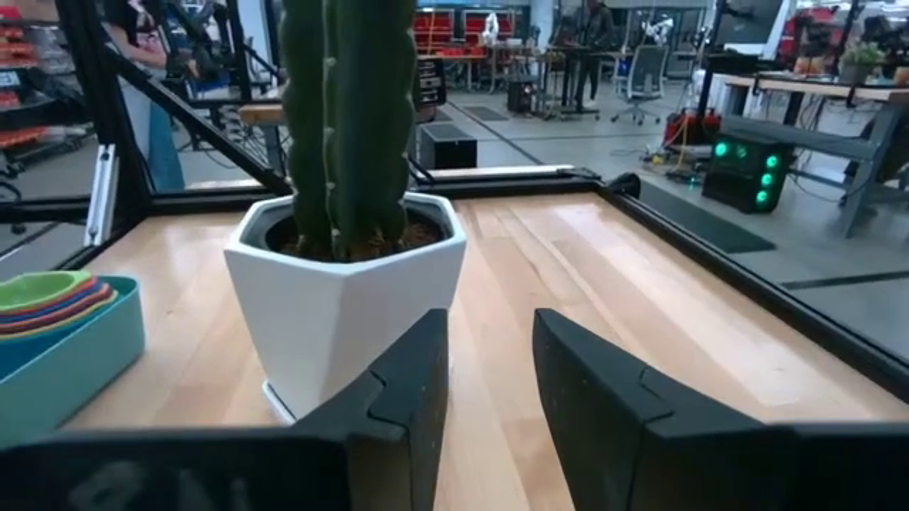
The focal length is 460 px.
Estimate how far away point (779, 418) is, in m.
0.314
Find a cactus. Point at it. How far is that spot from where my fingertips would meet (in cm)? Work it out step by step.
Where the fingertips would meet: at (498, 331), depth ≈ 10.9 cm
Cactus: at (348, 47), depth ≈ 20.7 cm
Ahead = object depth − fingertip depth = 20.7 − 10.9 = 9.8 cm
Right of the fingertips ≈ -5.8 cm
Down from the fingertips ≈ -11.2 cm
Straight-line distance = √(ahead² + right² + down²) = √(9.8² + (-5.8)² + (-11.2)²) = 16.0 cm
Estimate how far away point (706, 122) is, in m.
3.772
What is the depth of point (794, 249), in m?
2.673
